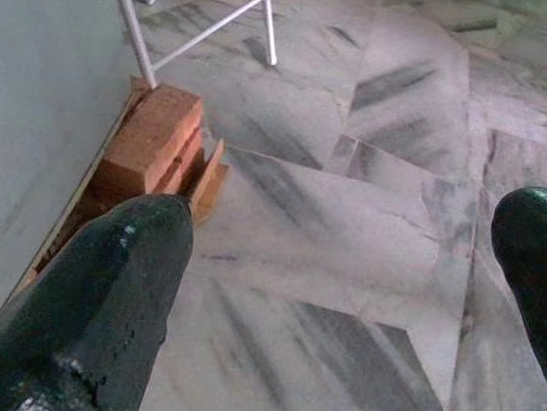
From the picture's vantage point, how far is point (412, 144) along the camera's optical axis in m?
1.165

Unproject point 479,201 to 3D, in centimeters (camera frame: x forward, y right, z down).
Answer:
(108.1, 47.6, -1.0)

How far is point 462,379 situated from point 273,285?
1.228 ft

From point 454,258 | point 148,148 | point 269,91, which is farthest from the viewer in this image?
point 269,91

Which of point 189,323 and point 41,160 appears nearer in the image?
point 41,160

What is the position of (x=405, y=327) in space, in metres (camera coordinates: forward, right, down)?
(0.882, 0.245, 0.225)

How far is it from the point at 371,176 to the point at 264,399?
53.8 cm

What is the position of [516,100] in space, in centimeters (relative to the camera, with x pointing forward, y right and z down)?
(133.0, 70.6, -30.3)

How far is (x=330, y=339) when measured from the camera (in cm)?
85.5

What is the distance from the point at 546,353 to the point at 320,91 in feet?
3.956

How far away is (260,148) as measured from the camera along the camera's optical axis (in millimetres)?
1096

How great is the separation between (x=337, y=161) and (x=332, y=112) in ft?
0.537

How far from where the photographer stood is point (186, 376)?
0.797m

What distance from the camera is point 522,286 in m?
0.087

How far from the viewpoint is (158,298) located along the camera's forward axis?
84mm

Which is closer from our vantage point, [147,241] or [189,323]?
[147,241]

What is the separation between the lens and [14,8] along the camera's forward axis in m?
0.484

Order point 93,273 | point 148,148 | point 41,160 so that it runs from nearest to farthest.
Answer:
point 93,273
point 41,160
point 148,148

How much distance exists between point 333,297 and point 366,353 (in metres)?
0.117

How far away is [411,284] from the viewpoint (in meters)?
0.935

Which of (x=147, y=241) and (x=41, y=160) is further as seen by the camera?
(x=41, y=160)

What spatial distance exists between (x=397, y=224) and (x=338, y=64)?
53.9 centimetres

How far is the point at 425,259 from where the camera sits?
38.29 inches
